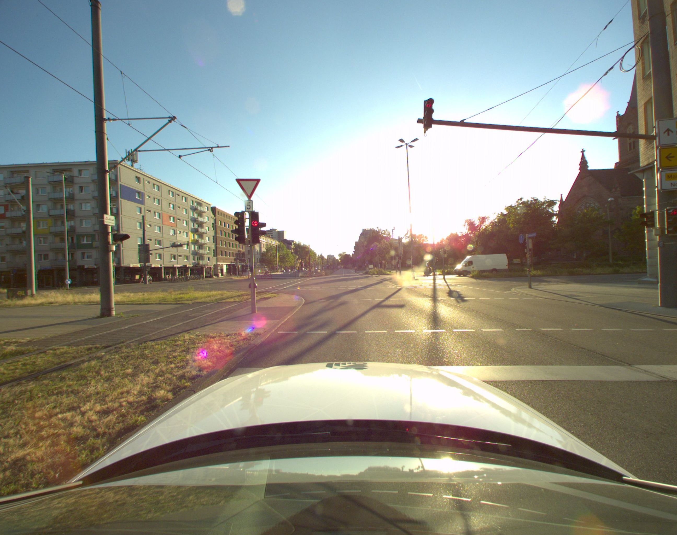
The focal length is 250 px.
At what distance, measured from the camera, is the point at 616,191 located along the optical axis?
60.3 metres

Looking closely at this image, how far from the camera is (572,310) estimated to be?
8.40m

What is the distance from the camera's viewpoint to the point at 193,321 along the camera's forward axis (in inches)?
302

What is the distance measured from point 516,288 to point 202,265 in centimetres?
6860

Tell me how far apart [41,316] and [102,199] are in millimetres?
4754

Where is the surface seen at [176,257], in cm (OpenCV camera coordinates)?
(-3762, -196, 5709)

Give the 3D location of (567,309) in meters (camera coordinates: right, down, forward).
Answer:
(7.51, 1.46, 8.50)

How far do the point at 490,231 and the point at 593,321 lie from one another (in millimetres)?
84189

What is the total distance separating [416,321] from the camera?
281 inches

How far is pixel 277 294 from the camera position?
14.5 metres

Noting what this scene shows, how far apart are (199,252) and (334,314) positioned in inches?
2670

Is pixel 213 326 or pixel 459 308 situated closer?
pixel 213 326

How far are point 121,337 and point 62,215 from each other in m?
58.1

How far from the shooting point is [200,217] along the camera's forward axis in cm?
6778

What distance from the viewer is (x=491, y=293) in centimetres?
1371

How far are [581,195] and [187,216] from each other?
10366 cm

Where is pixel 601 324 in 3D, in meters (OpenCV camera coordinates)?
(6.57, 1.46, 6.45)

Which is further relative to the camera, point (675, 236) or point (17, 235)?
point (675, 236)

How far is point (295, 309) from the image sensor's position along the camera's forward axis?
9479mm

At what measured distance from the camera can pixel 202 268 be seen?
223 ft

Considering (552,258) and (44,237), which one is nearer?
(44,237)

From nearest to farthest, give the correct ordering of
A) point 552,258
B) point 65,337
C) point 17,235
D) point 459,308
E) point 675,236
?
point 65,337 → point 459,308 → point 17,235 → point 675,236 → point 552,258

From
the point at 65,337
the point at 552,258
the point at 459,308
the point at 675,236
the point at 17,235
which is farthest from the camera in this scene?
the point at 552,258
